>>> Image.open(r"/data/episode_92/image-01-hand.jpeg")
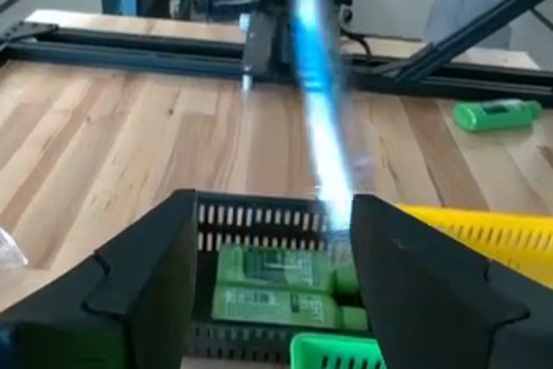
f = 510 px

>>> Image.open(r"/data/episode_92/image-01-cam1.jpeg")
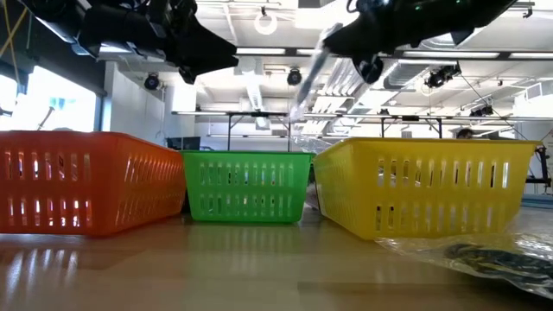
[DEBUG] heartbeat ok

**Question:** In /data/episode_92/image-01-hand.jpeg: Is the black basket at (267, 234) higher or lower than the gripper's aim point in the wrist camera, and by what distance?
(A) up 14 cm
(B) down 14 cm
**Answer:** (B)

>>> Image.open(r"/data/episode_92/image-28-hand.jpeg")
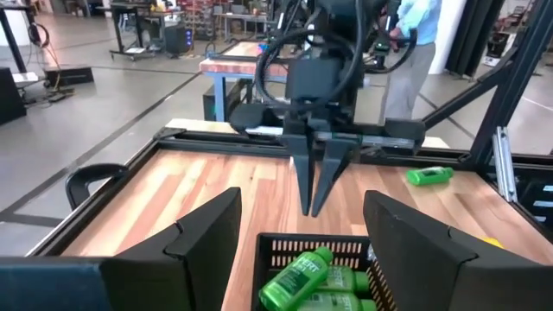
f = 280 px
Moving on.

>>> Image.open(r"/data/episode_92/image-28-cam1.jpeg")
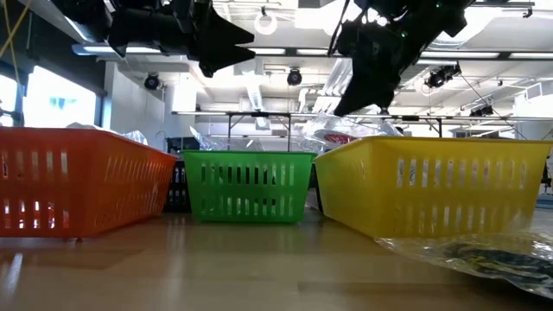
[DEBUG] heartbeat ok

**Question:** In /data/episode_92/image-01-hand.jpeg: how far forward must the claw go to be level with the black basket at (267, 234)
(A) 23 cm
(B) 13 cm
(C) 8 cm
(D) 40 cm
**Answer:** (A)

